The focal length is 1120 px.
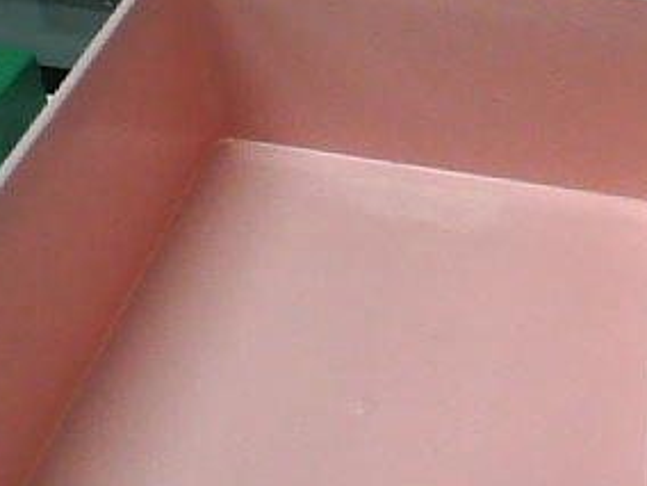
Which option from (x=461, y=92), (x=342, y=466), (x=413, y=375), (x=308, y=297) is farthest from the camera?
(x=461, y=92)

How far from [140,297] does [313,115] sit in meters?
0.123

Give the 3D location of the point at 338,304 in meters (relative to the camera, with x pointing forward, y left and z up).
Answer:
(0.468, -0.006, -0.026)

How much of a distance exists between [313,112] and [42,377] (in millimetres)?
188

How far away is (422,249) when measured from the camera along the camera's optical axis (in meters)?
0.492

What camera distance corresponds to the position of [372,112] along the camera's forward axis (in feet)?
1.711

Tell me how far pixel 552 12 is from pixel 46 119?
8.16 inches

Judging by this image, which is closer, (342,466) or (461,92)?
(342,466)

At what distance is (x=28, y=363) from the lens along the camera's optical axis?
399 mm

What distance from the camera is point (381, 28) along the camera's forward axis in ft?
1.610

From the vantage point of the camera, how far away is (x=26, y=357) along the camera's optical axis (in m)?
0.397

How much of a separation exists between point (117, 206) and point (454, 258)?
5.63 inches

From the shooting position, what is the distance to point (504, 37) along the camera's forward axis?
1.571 feet

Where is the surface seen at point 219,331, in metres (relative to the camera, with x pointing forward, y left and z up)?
(0.457, 0.042, -0.036)

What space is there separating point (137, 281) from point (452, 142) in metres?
0.156

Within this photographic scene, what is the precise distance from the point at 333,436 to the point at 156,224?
0.133m

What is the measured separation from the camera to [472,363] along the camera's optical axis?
443 mm

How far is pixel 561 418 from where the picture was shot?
0.421 m

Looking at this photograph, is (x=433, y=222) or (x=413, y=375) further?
(x=433, y=222)

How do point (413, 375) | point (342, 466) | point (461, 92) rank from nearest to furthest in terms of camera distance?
point (342, 466), point (413, 375), point (461, 92)

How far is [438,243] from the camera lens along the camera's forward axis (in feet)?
1.627

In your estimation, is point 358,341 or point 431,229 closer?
point 358,341

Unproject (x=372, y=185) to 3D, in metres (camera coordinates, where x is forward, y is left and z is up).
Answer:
(0.524, -0.023, 0.026)
